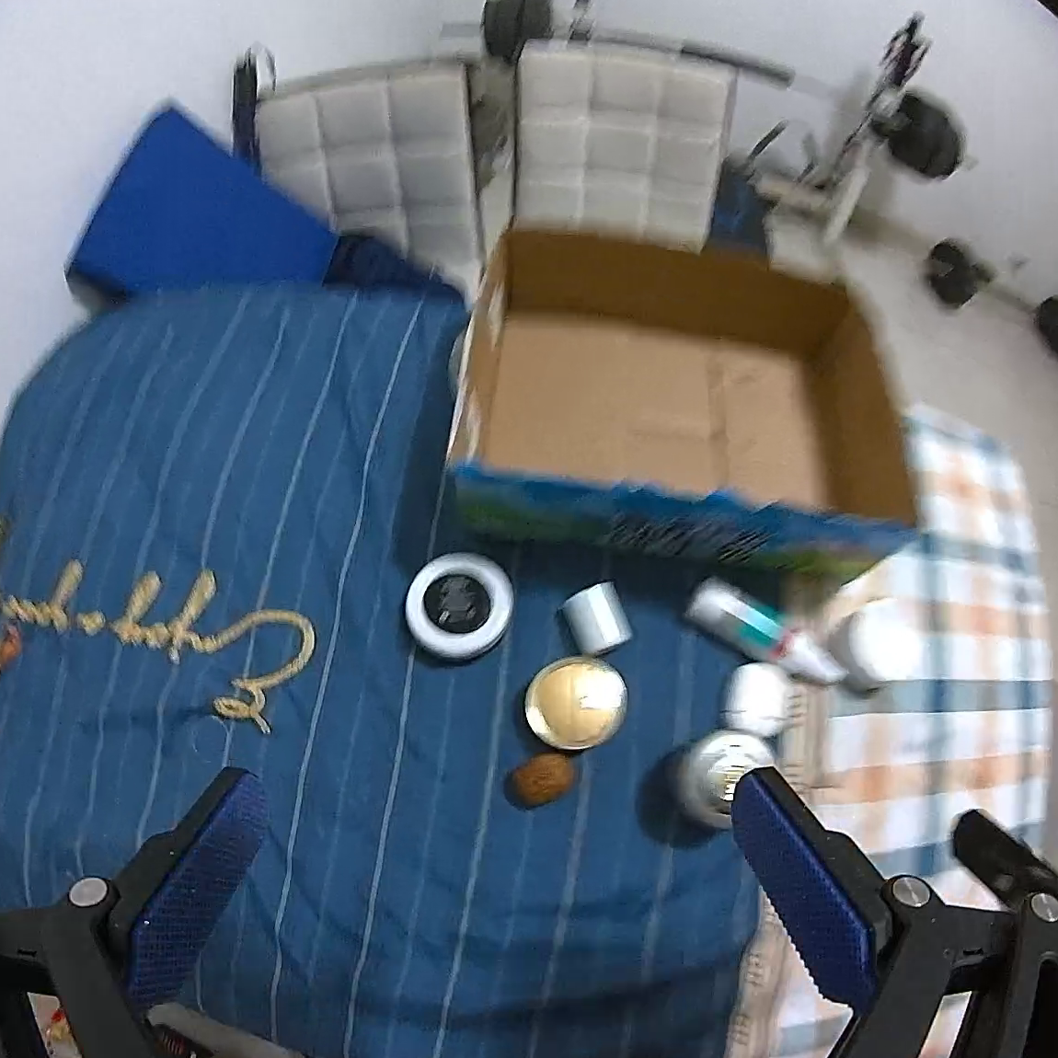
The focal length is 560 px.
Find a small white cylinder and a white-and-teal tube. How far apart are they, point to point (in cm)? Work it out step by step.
Small white cylinder: at (596, 617), depth ≈ 37.3 cm
White-and-teal tube: at (757, 629), depth ≈ 36.8 cm
Difference across the image ≈ 11.7 cm
Depth difference = 37.3 - 36.8 = 0.5 cm
Total distance = √(difference across the image² + depth difference²) = √(11.7² + 0.5²) = 11.7 cm
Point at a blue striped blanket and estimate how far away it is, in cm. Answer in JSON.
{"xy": [173, 496], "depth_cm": 42.9}
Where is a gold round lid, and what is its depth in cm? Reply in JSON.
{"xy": [575, 703], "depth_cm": 35.5}
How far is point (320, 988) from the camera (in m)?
0.316
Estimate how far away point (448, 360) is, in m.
0.471
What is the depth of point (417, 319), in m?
0.487
